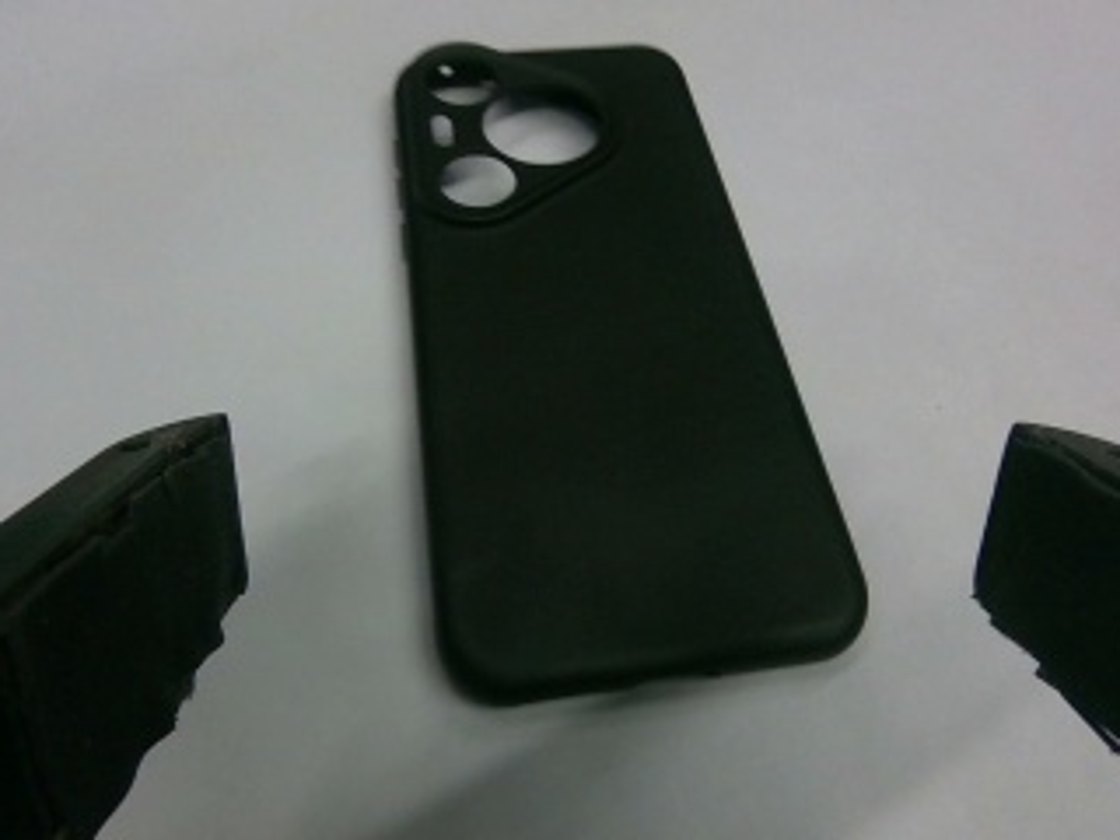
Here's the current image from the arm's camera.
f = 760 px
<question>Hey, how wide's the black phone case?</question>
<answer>7.4 cm</answer>
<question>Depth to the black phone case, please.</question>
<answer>13.5 cm</answer>
